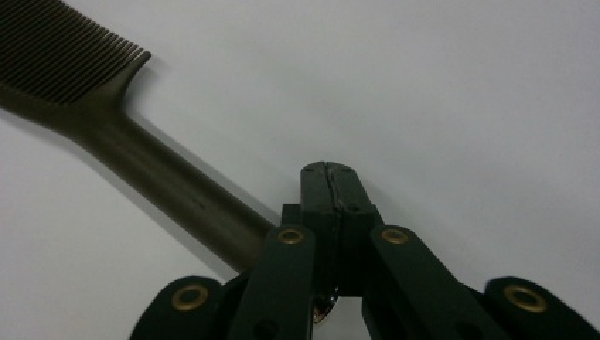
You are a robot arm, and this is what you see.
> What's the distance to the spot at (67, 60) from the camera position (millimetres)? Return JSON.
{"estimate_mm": 107}
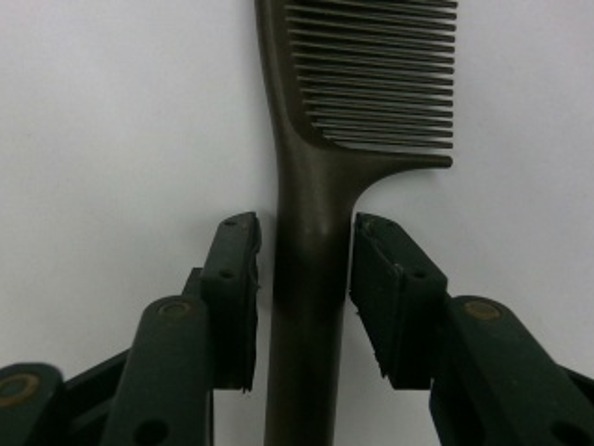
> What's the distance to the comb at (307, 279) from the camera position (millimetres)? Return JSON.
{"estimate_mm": 86}
